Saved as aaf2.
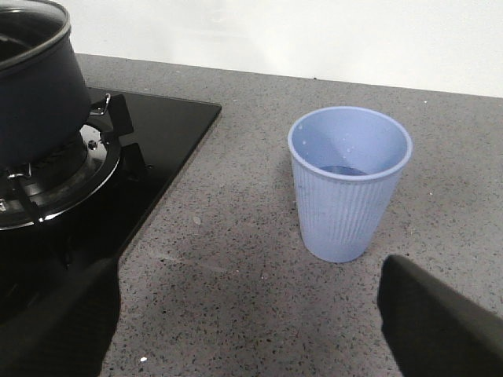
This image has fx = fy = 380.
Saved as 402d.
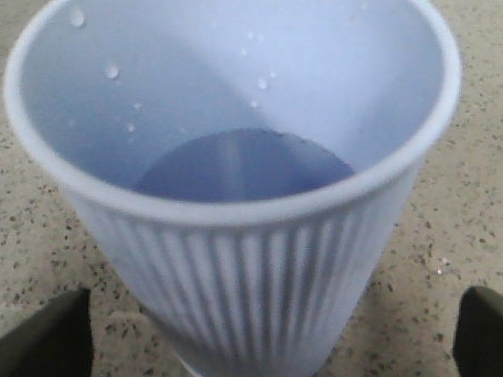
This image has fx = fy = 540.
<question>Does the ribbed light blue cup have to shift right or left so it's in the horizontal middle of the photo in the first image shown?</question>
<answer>left</answer>
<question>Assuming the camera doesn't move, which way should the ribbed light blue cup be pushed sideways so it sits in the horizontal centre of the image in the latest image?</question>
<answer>right</answer>
